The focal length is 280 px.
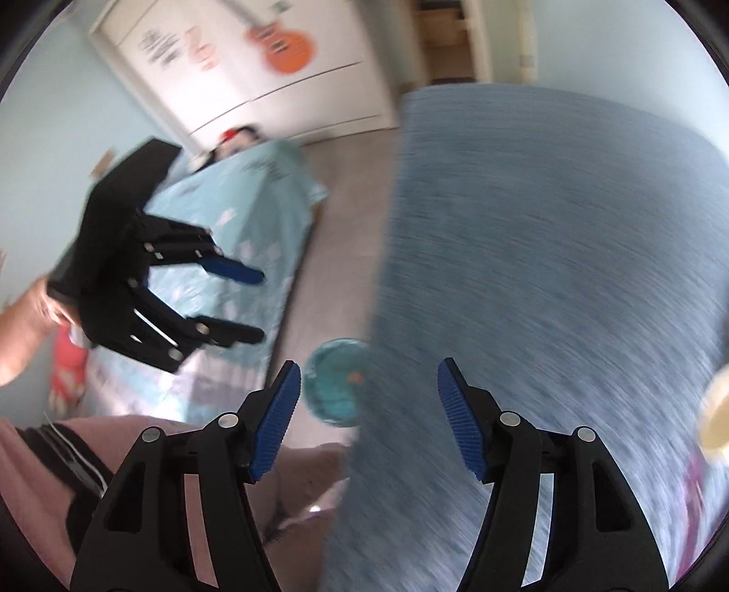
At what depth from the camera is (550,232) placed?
0.198 m

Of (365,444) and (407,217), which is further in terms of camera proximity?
(407,217)

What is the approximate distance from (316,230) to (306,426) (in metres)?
0.914

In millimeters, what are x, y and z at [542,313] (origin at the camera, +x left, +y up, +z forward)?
(-129, -12, 178)

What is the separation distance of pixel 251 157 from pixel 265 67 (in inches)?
33.36

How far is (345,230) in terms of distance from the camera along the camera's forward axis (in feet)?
4.269

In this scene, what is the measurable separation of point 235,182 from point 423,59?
1652mm

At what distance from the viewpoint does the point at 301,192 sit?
1178 mm

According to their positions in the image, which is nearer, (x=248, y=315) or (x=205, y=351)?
(x=205, y=351)

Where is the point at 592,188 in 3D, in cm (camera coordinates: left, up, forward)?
(-22.4, 10.9, 19.7)

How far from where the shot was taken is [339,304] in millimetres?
1150

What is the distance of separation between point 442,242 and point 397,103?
1804mm

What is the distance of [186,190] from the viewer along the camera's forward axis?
3.914ft

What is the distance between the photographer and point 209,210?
38.70 inches

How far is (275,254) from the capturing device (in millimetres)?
1053

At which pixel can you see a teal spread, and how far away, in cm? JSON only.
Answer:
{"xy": [264, 214], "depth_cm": 98.5}

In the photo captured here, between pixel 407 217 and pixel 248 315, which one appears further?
pixel 248 315

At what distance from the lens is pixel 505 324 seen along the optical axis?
186 millimetres
